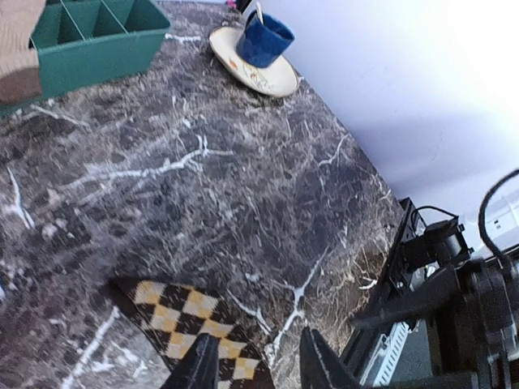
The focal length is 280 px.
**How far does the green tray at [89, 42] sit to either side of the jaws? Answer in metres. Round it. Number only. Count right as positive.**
-0.18

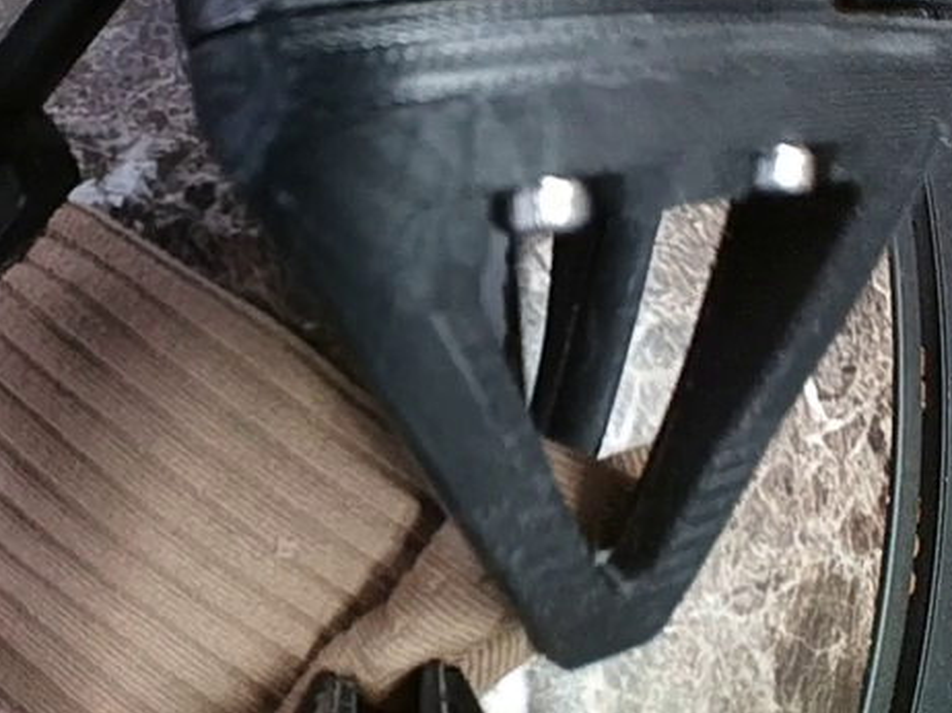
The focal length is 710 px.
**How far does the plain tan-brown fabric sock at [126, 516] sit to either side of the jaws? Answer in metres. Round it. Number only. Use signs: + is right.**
-0.04

